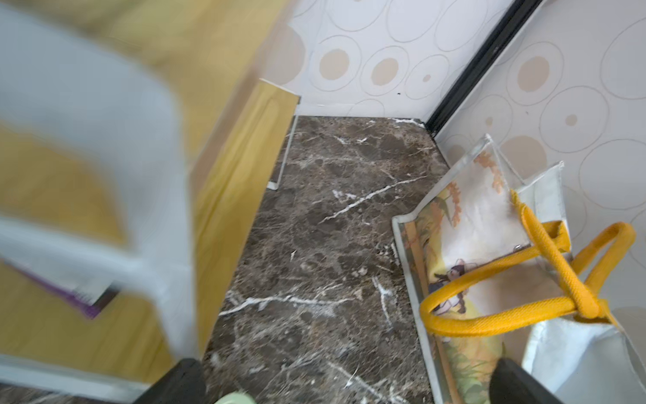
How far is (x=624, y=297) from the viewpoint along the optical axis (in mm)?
424

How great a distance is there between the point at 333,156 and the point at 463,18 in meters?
0.34

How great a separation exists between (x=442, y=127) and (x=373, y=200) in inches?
13.78

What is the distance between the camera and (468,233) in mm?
351

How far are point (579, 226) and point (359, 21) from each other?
0.51 metres

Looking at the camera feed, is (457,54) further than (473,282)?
Yes

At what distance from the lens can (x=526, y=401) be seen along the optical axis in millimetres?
71

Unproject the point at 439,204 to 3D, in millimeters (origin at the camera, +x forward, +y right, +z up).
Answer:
(396, 165, -4)

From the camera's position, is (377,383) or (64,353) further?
(377,383)

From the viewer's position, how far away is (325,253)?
43.8 cm

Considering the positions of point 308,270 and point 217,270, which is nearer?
point 217,270

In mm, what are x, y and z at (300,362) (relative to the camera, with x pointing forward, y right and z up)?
(349, -26, -184)

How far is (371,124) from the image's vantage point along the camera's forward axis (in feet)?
2.08

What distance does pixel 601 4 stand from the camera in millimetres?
429

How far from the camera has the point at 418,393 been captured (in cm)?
36.7

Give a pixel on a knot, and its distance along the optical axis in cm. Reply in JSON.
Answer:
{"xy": [586, 308], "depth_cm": 24.4}

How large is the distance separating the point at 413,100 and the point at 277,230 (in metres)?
0.45

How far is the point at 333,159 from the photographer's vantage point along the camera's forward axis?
0.55 m
